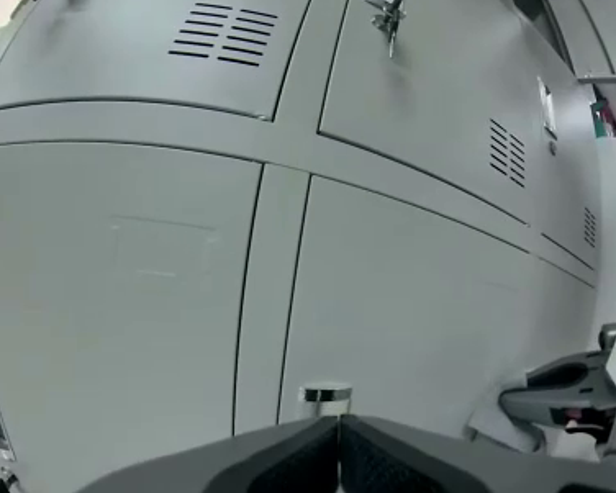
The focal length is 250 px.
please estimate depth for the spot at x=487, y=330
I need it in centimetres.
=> Roughly 20.0 centimetres.
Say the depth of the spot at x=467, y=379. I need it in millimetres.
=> Looks like 192 millimetres.
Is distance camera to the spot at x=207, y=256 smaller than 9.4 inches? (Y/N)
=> Y.
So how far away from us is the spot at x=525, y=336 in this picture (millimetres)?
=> About 218 millimetres from the camera.
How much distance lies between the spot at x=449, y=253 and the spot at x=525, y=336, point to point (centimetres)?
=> Estimated: 17.4 centimetres.
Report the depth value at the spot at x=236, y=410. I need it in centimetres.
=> 14.2 centimetres, roughly.
